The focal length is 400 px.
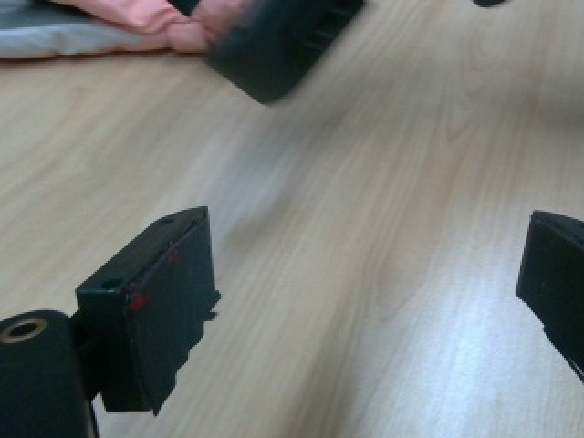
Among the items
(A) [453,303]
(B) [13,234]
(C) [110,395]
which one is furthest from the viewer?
(B) [13,234]

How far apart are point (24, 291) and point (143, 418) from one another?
0.083 metres

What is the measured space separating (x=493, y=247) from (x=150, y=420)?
0.181 meters

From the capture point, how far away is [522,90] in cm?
26.6

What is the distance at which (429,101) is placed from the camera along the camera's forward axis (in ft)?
0.849

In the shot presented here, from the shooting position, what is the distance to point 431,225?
209 mm

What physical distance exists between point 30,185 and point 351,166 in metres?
0.173

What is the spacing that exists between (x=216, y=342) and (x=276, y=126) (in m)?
0.131

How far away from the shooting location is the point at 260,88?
0.111 metres

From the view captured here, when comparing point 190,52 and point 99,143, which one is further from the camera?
point 190,52

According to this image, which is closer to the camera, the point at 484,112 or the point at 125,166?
the point at 125,166

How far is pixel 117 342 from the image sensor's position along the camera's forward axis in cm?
6.8

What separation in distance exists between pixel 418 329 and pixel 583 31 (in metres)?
0.302

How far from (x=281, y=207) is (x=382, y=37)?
0.555 ft

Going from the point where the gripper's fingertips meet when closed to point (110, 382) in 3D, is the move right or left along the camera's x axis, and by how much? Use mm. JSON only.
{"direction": "left", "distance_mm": 52}

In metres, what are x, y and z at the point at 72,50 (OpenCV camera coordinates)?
(-0.137, -0.106, 0.261)

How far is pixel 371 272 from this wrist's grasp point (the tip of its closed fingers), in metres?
0.088

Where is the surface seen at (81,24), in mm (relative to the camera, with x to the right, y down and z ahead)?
(-127, -118, 252)

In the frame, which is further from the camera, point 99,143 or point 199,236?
point 99,143

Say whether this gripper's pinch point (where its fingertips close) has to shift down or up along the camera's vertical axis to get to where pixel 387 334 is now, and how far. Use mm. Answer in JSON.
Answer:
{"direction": "down", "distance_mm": 46}

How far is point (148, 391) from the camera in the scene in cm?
7.2

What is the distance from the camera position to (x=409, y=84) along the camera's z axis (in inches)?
10.51

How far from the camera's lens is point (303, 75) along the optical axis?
0.112 m

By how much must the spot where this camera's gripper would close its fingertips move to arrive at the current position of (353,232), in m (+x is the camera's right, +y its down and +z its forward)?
(0.012, 0.000, 0.095)

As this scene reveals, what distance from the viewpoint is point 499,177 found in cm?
22.6

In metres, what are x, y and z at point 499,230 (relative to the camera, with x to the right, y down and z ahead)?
(0.114, 0.007, 0.208)

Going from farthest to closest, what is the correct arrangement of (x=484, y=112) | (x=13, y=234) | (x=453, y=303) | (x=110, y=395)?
(x=484, y=112)
(x=13, y=234)
(x=453, y=303)
(x=110, y=395)
